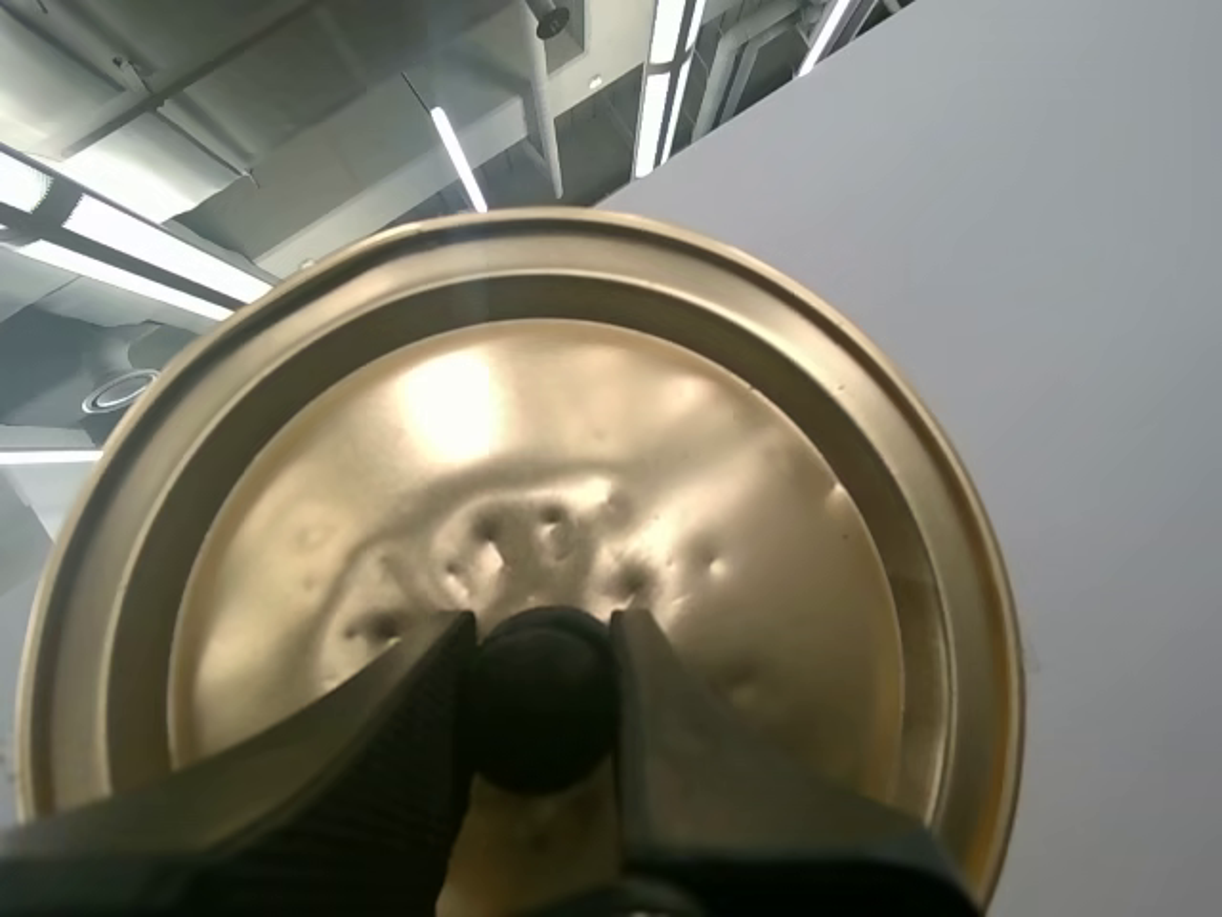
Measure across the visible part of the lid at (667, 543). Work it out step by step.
Physical span ≈ 16.2 cm
Edges: (89, 493), (1002, 573)
Span in the image = √((1002 - 89)² + (573 - 493)²) = 916 px
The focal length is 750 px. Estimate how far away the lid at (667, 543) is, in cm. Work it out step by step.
Distance from the camera = focal length · physical span / span in the image = 750 · 16.2 / 916 = 13.3 cm
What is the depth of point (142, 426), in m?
0.128
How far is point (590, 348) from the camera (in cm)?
14.2
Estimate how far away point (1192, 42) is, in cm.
42.4
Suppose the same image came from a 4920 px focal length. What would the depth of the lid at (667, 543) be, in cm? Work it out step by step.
Distance from the camera = focal length · physical span / span in the image = 4920 · 16.2 / 916 = 87.0 cm
